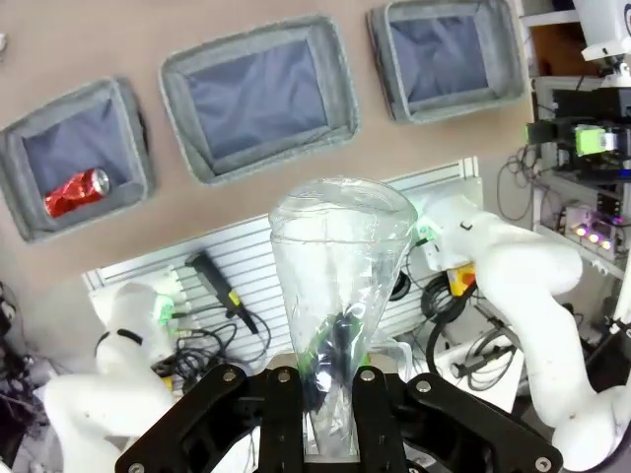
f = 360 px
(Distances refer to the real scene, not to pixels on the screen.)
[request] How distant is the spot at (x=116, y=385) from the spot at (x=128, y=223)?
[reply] Approximately 29.5 cm.
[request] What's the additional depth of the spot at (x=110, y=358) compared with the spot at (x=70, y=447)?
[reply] I'd say 15.9 cm.
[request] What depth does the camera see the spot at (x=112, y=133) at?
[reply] I'd estimate 53.2 cm.
